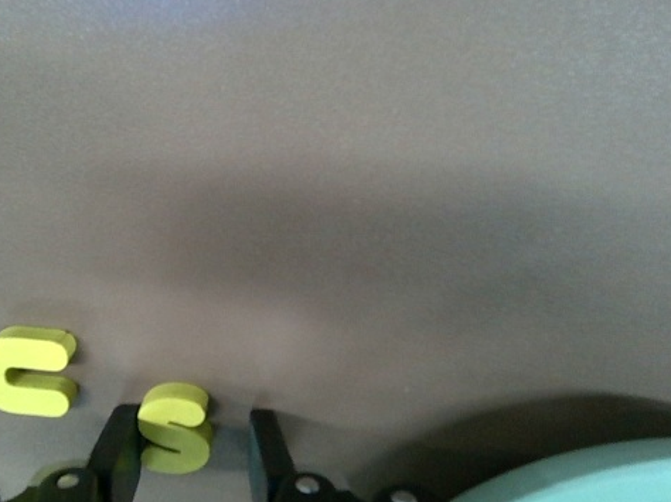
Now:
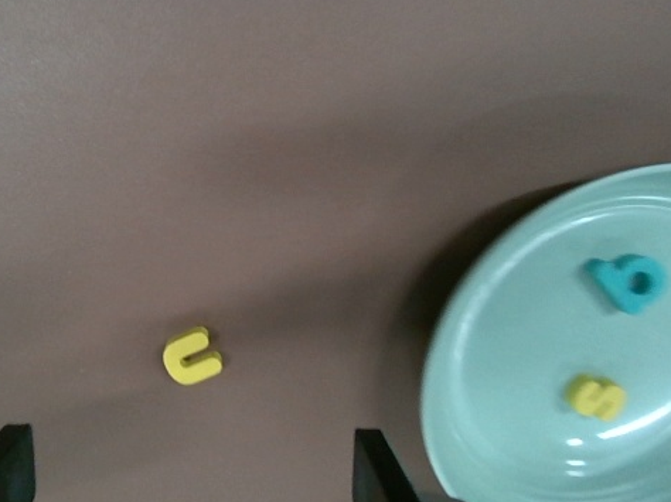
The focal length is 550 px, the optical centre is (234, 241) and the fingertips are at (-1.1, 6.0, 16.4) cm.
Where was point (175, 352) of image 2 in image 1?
[5, 354]
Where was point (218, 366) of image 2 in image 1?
[63, 406]
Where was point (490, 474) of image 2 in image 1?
out of view
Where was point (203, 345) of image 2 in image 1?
[53, 365]
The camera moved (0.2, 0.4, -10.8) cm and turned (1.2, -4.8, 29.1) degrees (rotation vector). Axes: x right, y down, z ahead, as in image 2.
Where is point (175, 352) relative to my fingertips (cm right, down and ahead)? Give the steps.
Match in image 1: (5, 354)
Lens distortion: small
With the camera's turn undone = (5, 354) rotated by (-1.2, 4.8, -29.1) degrees = (138, 447)
Parallax in y = 447 − 352 = 95 px
Pixels from centre = 447 − 241 = 206 px
Depth = (focal length × move down − pixels from centre × move ahead) ÷ parallax = (550 × 0.4 − 206 × (-10.8)) ÷ 95 = (220 − (-2224.8)) ÷ 95 = 2444.8 ÷ 95 = 25.7 cm
Right of the camera = (x − centre x) × depth ÷ focal length = (175 − 234) × 25.7 ÷ 550 = -2.8 cm
Down from the camera = (y − centre y) × depth ÷ focal length = (352 − 241) × 25.7 ÷ 550 = 5.2 cm
From the fingertips = (right, down, depth) − fingertips = (-2.8, 5.2, 25.7) − (-1.1, 6.0, 16.4) = (-1.7, -0.8, 9.3) cm
Would the fingertips close on that exact spot? no
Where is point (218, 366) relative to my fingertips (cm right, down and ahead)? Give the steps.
Match in image 1: (63, 406)
Lens distortion: small
With the camera's turn undone = (63, 406) rotated by (-1.2, 4.8, -29.1) degrees = (212, 466)
Parallax in y = 466 − 366 = 100 px
Pixels from centre = 466 − 241 = 225 px
Depth = (focal length × move down − pixels from centre × move ahead) ÷ parallax = (550 × 0.4 − 225 × (-10.8)) ÷ 100 = (220 − (-2430)) ÷ 100 = 2650 ÷ 100 = 26.5 cm
Right of the camera = (x − centre x) × depth ÷ focal length = (218 − 234) × 26.5 ÷ 550 = -0.8 cm
Down from the camera = (y − centre y) × depth ÷ focal length = (366 − 241) × 26.5 ÷ 550 = 6.0 cm
From the fingertips = (right, down, depth) − fingertips = (-0.8, 6.0, 26.5) − (-1.1, 6.0, 16.4) = (0.3, 0.0, 10.1) cm
Would the fingertips close on that exact spot? no
